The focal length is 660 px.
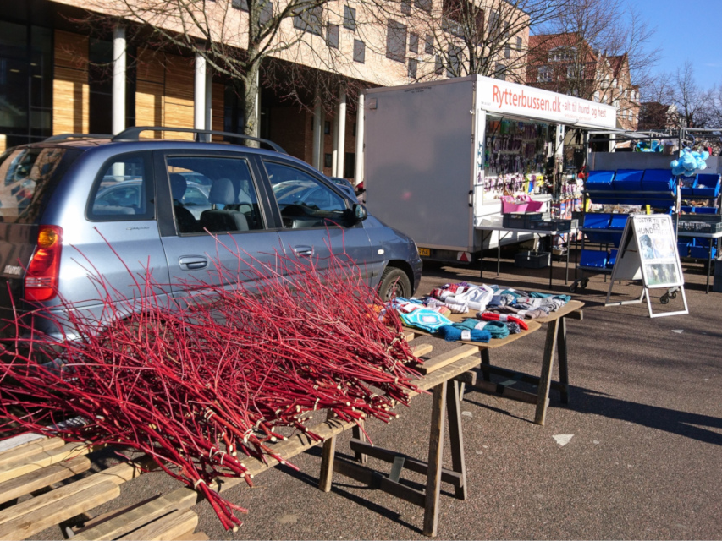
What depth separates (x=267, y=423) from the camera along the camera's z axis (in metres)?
2.38

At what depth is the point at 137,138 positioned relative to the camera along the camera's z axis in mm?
4735

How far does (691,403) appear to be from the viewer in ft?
17.9

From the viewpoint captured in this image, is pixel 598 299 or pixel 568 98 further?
pixel 568 98

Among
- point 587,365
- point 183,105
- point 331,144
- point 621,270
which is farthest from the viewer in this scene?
point 331,144

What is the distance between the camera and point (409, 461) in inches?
145

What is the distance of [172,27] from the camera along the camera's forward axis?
2179 cm

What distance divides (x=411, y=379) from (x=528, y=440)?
1.92m

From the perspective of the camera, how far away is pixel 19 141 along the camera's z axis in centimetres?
2217

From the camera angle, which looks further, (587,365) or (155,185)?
(587,365)

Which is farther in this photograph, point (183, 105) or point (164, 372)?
point (183, 105)

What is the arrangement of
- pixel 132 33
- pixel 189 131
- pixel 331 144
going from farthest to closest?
pixel 331 144
pixel 132 33
pixel 189 131

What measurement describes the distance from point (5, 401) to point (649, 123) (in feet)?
139

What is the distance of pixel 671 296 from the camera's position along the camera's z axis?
31.8 feet

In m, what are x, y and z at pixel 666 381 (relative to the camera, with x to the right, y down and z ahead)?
(2.75, 1.00, 6.03)

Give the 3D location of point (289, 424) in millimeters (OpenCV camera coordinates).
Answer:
(-268, 575, 2468)

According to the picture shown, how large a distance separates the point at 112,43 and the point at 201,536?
81.2ft

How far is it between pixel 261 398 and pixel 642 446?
3.16m

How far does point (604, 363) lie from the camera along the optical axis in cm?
660

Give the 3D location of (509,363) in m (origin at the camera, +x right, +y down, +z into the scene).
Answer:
(1.45, 0.91, 6.52)

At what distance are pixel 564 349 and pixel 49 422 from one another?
12.4ft

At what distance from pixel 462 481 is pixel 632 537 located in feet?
2.84

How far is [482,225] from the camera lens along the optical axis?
1120cm
